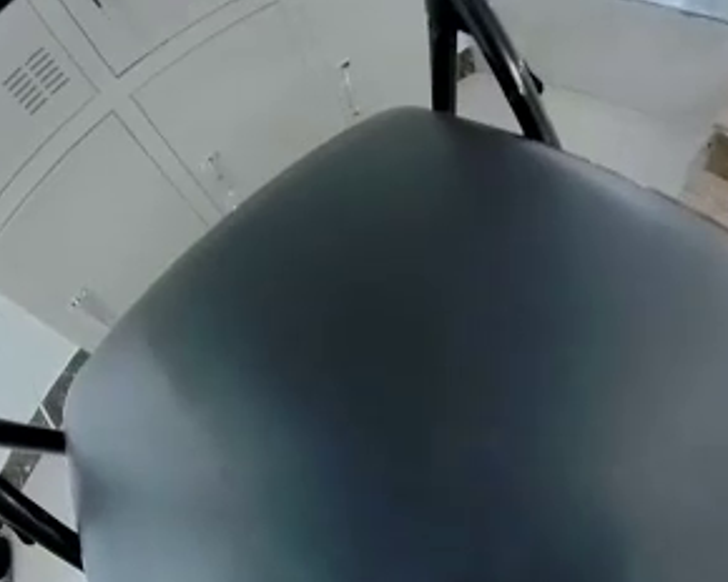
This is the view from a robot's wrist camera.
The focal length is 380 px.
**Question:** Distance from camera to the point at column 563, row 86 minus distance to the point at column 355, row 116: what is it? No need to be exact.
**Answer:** ~31 cm

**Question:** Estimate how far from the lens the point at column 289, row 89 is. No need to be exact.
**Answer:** ~66 cm

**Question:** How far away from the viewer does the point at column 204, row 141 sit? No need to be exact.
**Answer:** ~61 cm

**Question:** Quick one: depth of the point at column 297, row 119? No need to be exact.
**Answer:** ~70 cm

